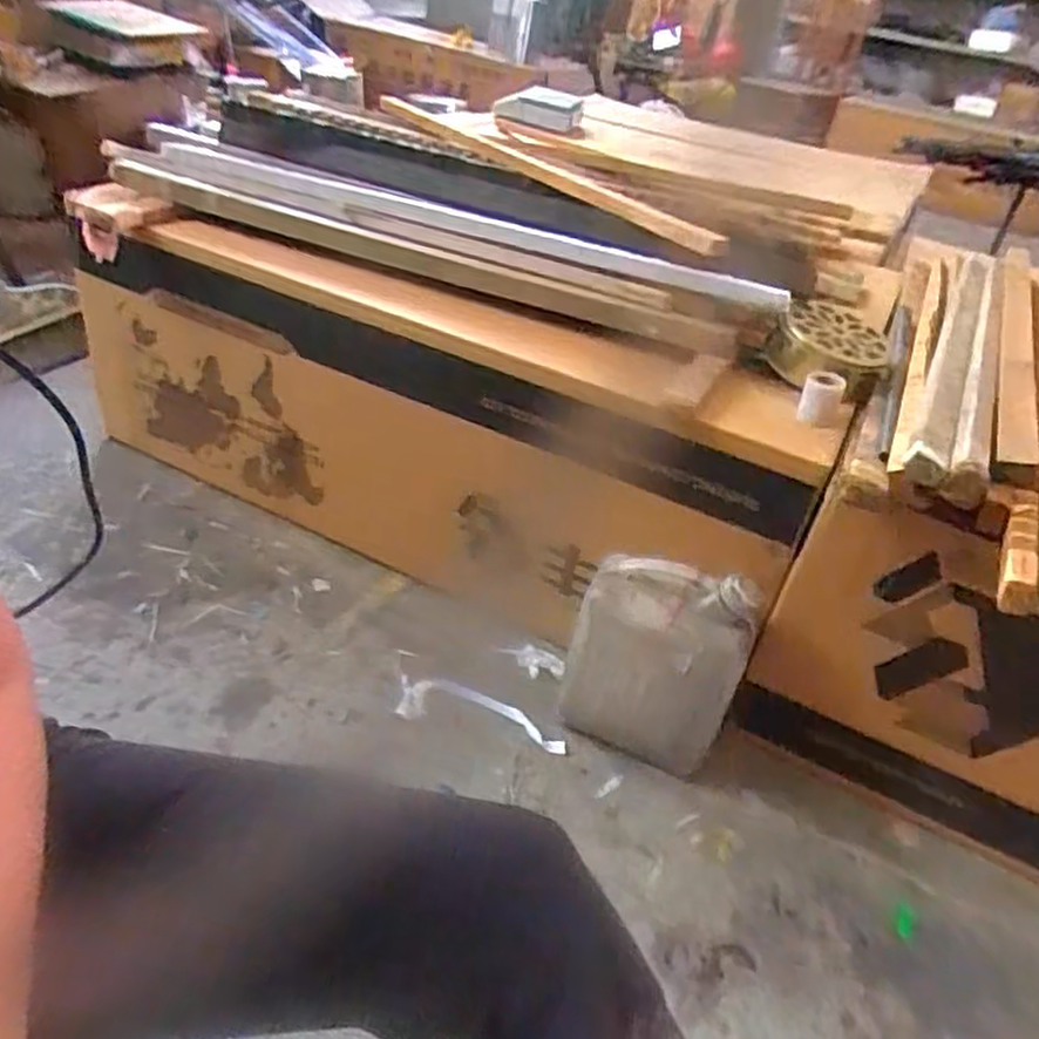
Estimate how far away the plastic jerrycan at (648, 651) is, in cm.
97.7
